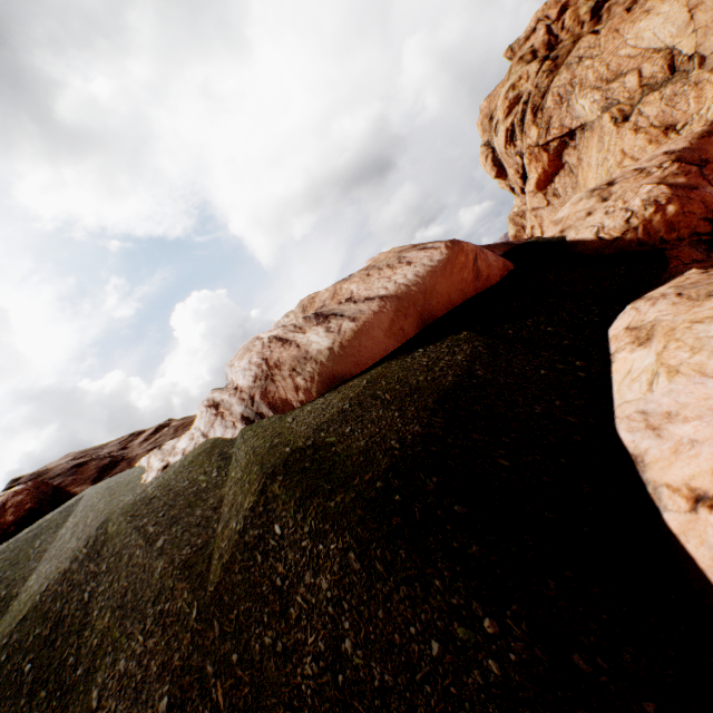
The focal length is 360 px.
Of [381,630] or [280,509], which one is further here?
[280,509]

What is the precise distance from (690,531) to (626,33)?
135ft

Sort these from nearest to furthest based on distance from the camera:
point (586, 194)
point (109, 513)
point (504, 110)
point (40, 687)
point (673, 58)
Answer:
point (40, 687) < point (109, 513) < point (586, 194) < point (673, 58) < point (504, 110)

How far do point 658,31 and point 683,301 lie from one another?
125 feet

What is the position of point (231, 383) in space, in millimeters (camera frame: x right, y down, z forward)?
(-2280, 496, 6484)

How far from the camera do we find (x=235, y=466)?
15.1 ft

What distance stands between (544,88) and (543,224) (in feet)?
39.6

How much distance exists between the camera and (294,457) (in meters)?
3.99

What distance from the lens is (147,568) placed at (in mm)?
3727

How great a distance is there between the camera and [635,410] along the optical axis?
10.8 ft

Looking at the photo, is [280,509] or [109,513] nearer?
[280,509]

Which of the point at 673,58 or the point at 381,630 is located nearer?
the point at 381,630

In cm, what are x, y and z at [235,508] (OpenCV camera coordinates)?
(-130, 164, 384)

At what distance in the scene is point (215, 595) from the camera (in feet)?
10.2

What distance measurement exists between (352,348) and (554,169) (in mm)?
39099

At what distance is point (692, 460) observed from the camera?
266 centimetres

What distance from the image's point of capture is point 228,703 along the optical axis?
2.58 m

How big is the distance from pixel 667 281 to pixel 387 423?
4.51m

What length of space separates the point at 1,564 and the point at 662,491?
8.24 meters

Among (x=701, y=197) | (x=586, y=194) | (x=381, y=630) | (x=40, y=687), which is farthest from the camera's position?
(x=586, y=194)

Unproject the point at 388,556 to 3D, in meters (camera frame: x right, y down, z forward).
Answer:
(0.25, 1.56, 2.78)

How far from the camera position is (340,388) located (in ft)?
16.7

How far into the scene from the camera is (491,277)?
21.2 ft
